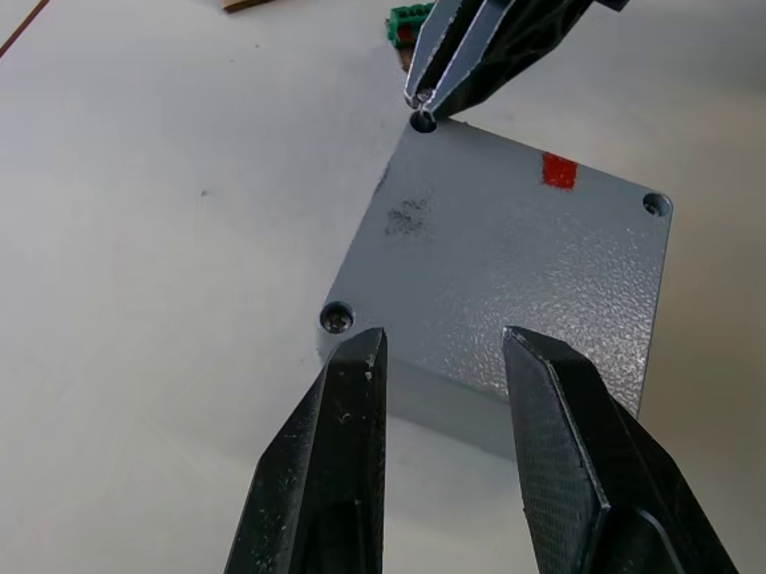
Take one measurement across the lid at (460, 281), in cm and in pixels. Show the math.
Actual span ≈ 7.5 cm
Edge pixels: (351, 243), (649, 348)
Span in the image = √((649 - 351)² + (348 - 243)²) = 316 px
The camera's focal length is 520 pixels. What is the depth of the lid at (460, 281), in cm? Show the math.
Depth = focal length × actual span / span in the image = 520 × 7.5 / 316 = 12.3 cm
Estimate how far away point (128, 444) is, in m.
0.157
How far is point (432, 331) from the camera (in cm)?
12.1
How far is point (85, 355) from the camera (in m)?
0.165
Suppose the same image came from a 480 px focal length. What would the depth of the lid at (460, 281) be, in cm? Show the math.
Depth = focal length × actual span / span in the image = 480 × 7.5 / 316 = 11.4 cm
